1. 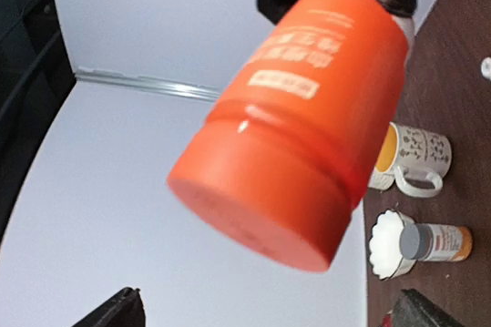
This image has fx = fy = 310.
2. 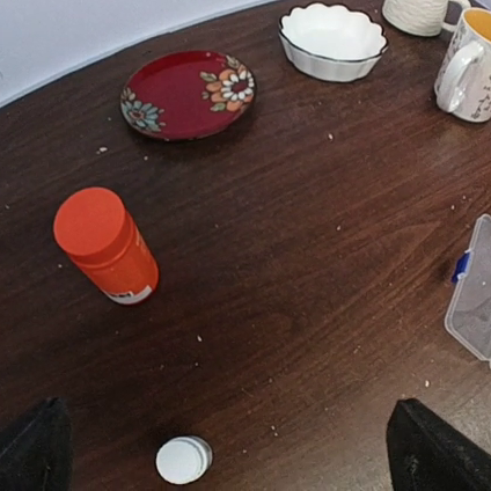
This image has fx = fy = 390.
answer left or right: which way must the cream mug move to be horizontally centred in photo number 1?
Left.
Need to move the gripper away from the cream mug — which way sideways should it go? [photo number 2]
Left.
